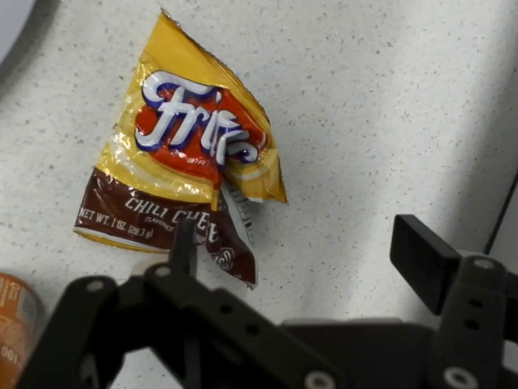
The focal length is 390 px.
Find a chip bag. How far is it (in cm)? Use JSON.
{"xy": [188, 163], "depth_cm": 21.9}
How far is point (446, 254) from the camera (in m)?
0.127
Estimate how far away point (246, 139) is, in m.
0.199
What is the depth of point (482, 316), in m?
0.086
